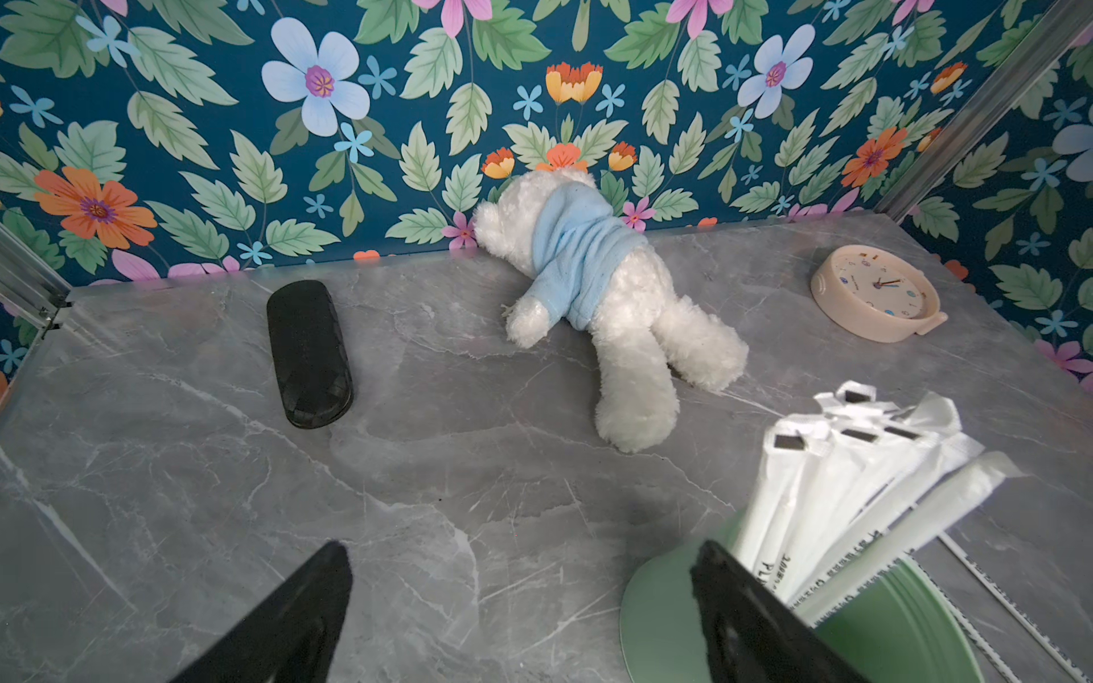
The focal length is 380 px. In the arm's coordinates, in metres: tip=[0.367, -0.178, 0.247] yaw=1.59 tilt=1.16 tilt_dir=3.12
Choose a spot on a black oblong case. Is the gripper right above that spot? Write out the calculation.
Black oblong case: at (305, 333)
Where the gripper would land: (501, 639)
Error right in the image: about -0.200 m
Error up in the image: about 0.222 m
Image right, in the arm's axes = (cos(yaw), sin(yaw)) = (cos(1.59), sin(1.59)) = (-0.019, 1.000)
Image up, in the arm's axes = (-sin(yaw), cos(yaw)) = (-1.000, -0.019)
Move = error right * image right + error up * image up = -0.200 * (-0.019, 1.000) + 0.222 * (-1.000, -0.019) = (-0.218, -0.204) m
Goal = tip + move = (0.367, -0.178) + (-0.218, -0.204) = (0.149, -0.382) m
Length of the move = sqrt((-0.218)^2 + (-0.204)^2) = 0.299 m
Lined up (within 0.02 m)? 0.299 >= 0.02, so no
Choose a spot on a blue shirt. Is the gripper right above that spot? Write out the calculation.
Blue shirt: at (582, 240)
Where the gripper would land: (501, 639)
Error right in the image: about 0.062 m
Error up in the image: about 0.284 m
Image right, in the arm's axes = (cos(yaw), sin(yaw)) = (cos(1.59), sin(1.59)) = (-0.019, 1.000)
Image up, in the arm's axes = (-sin(yaw), cos(yaw)) = (-1.000, -0.019)
Move = error right * image right + error up * image up = 0.062 * (-0.019, 1.000) + 0.284 * (-1.000, -0.019) = (-0.285, 0.057) m
Goal = tip + move = (0.367, -0.178) + (-0.285, 0.057) = (0.082, -0.121) m
Length of the move = sqrt((-0.285)^2 + 0.057^2) = 0.291 m
Lined up (within 0.02 m)? 0.291 >= 0.02, so no
